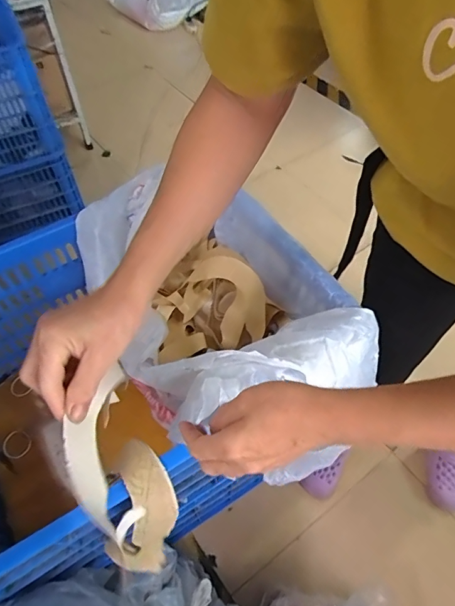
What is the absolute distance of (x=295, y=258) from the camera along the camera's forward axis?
23.00 inches

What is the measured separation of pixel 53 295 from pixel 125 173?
1.134 m

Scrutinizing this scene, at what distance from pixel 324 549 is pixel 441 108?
36.47 inches

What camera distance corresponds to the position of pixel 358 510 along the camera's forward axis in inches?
37.09

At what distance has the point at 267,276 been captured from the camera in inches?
25.61

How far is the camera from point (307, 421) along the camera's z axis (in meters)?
0.290

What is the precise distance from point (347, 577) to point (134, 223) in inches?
32.68

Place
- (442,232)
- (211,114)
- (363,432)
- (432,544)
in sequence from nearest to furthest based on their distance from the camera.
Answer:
(363,432) → (211,114) → (442,232) → (432,544)

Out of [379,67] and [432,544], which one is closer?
[379,67]

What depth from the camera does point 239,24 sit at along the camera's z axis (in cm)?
27.2

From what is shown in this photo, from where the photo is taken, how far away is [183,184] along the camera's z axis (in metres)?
0.362

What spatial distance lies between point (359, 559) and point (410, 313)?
24.03 inches

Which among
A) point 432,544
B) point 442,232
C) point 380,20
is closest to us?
point 380,20

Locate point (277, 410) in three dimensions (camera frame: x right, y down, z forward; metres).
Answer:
(0.036, 0.079, 0.301)

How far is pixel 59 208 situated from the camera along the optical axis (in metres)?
1.297

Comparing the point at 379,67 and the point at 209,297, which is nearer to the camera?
the point at 379,67

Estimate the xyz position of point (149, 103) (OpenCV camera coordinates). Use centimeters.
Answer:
(-33.2, -84.9, 175.6)

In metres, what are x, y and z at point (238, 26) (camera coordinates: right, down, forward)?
(0.007, -0.181, 0.274)

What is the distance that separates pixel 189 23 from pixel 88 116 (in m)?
1.034

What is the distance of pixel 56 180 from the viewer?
1229mm

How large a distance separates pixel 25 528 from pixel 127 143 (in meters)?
1.479

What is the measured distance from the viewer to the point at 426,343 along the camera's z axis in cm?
60.7
